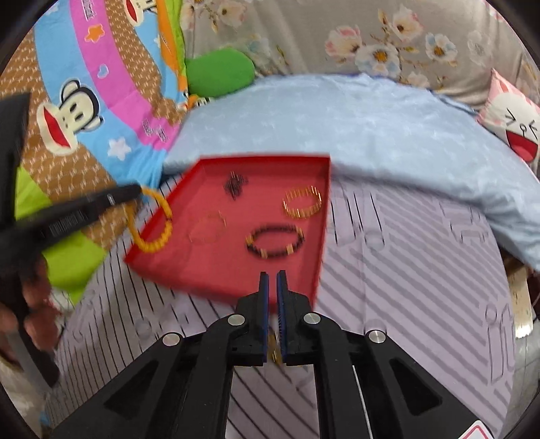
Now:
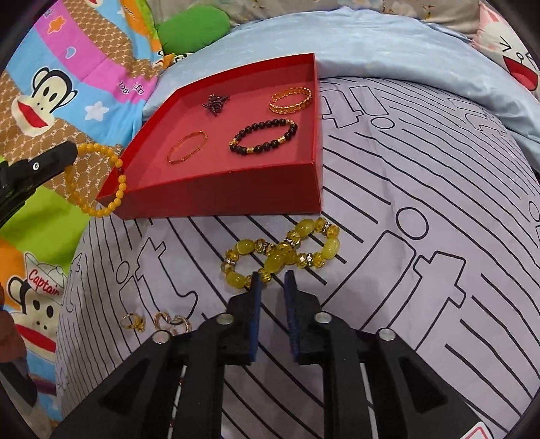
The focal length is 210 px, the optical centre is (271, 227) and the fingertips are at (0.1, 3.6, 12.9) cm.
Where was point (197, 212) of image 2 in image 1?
[216, 298]
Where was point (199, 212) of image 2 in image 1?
[218, 299]
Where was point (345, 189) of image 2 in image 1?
[332, 302]
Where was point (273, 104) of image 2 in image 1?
[287, 205]
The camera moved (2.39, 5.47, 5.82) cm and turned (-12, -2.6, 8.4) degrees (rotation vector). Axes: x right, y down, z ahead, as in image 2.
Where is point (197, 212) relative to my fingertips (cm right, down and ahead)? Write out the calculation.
Match in image 1: (216, 298)
Lens distortion: too large to triangulate
Depth ~ 17.0 cm
Right of the camera ~ -6.2 cm
Down from the camera ~ -1.3 cm
Offset = (right, down, depth) - fingertips = (-6.2, -1.3, 17.0) - (0.1, 3.6, 12.9) = (-6.3, -4.9, 4.1) cm
Is that point where the fingertips would close? no
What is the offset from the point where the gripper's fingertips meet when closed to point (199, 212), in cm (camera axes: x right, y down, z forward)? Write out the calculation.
Match in image 1: (218, 299)
Lens distortion: too large to triangulate
Depth ~ 17.0 cm
Right of the camera ~ -6.0 cm
Down from the camera ~ -1.3 cm
Offset = (right, down, depth) - fingertips = (-6.0, -1.3, 17.0) - (0.1, 3.6, 12.9) = (-6.1, -4.9, 4.1) cm
Is that point where the fingertips would close? no
